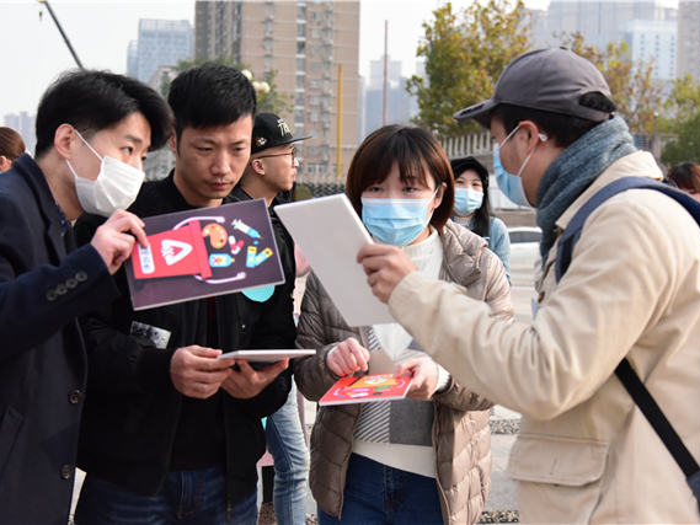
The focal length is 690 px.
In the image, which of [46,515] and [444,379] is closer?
[46,515]

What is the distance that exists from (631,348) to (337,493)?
1.22 m

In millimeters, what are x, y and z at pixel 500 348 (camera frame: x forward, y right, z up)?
(1590, 342, -196)

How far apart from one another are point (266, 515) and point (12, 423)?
296 cm

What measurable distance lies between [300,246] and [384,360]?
768 millimetres

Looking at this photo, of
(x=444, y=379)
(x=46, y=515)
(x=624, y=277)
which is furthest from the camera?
(x=444, y=379)

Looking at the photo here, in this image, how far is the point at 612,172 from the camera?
1770 millimetres

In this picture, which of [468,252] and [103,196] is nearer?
[103,196]

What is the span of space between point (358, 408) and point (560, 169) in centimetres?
110

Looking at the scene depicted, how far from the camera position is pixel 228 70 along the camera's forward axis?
250cm

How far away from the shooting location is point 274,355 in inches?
78.0

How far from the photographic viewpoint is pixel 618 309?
150 centimetres

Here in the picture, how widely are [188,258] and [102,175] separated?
40 centimetres

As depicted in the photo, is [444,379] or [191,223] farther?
[444,379]

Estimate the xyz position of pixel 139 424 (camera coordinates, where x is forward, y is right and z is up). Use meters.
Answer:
(2.17, -0.66, -0.51)

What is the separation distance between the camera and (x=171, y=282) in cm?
192

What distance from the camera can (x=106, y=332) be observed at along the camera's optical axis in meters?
2.17

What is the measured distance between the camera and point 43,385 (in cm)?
186

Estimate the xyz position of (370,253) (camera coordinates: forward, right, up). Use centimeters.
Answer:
(184, 6, 2)

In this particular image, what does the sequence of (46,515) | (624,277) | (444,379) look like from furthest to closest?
1. (444,379)
2. (46,515)
3. (624,277)

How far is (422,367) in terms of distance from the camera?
89.2 inches

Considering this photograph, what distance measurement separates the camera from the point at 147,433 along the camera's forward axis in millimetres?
2151

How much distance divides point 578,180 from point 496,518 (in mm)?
3152
